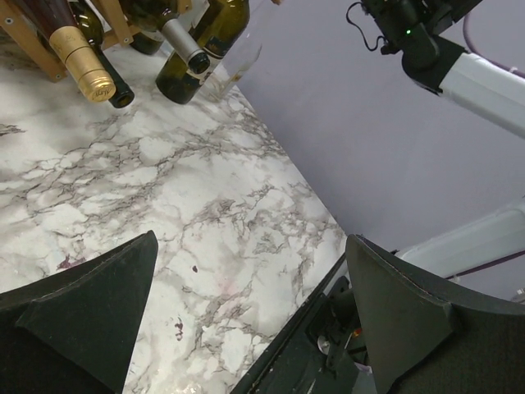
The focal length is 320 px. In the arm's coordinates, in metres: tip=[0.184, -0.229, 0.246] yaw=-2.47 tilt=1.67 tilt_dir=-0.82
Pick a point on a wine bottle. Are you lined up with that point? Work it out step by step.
Wine bottle: pixel (152, 16)
Where the gripper would land, going straight down: (75, 379)
Offset right in the image ≈ -0.112 m, after correcting for the viewing angle (in raw pixels, the point is right of the landing spot)
Offset up in the image ≈ 0.361 m
Image right, in the arm's axes = (cos(yaw), sin(yaw)) = (cos(-2.47), sin(-2.47)) = (-0.783, -0.622)
Image up, in the arm's axes = (-sin(yaw), cos(yaw)) = (0.622, -0.783)
Move = offset right × image right + offset up × image up = -0.112 × (-0.783, -0.622) + 0.361 × (0.622, -0.783) = (0.312, -0.213) m
New position = tip + move = (0.184, -0.229) + (0.312, -0.213) = (0.496, -0.442) m
Length of the move = √(0.312² + (-0.213)²) = 0.378 m
Lined up (within 0.02 m)? 0.378 ≥ 0.02, so no
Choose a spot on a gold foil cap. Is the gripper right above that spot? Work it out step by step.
Gold foil cap: pixel (68, 41)
Where the gripper would land, going straight down: (75, 379)
Offset right in the image ≈ -0.146 m
Offset up in the image ≈ 0.209 m
Image right, in the arm's axes = (cos(yaw), sin(yaw)) = (cos(-2.47), sin(-2.47)) = (-0.783, -0.622)
Image up, in the arm's axes = (-sin(yaw), cos(yaw)) = (0.622, -0.783)
Move = offset right × image right + offset up × image up = -0.146 × (-0.783, -0.622) + 0.209 × (0.622, -0.783) = (0.244, -0.073) m
New position = tip + move = (0.184, -0.229) + (0.244, -0.073) = (0.428, -0.302) m
Length of the move = √(0.244² + (-0.073)²) = 0.255 m
Lined up (within 0.02 m)? 0.255 ≥ 0.02, so no
